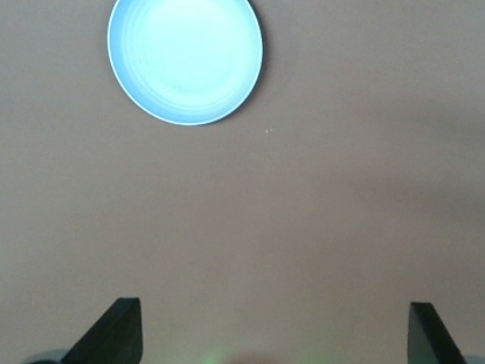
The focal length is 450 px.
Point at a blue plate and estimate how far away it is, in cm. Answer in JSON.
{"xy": [185, 34], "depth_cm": 58.4}
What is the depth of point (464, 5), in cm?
56.0
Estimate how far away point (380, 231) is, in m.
0.648
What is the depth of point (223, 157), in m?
0.632
